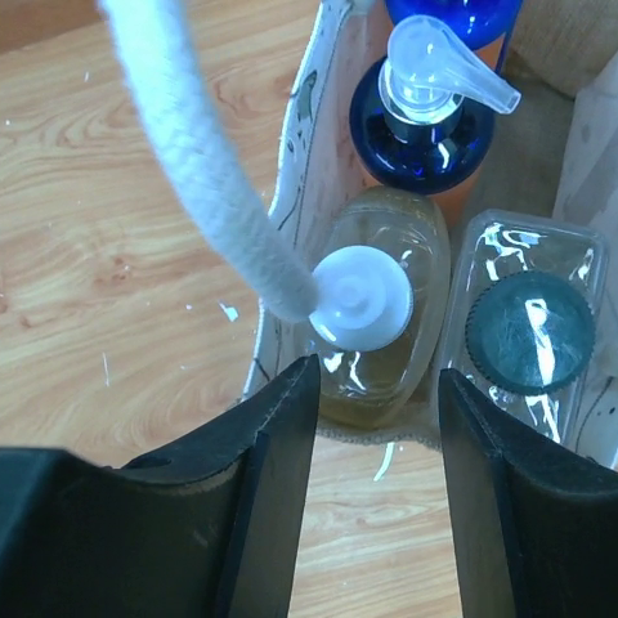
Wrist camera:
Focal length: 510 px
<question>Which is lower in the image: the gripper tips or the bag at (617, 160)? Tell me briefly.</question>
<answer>The gripper tips are lower in the image.</answer>
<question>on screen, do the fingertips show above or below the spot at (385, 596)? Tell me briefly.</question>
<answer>The fingertips appear above the spot at (385, 596) in the camera image.</answer>
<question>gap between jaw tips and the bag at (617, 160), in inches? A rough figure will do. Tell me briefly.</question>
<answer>6 inches in a straight line.</answer>
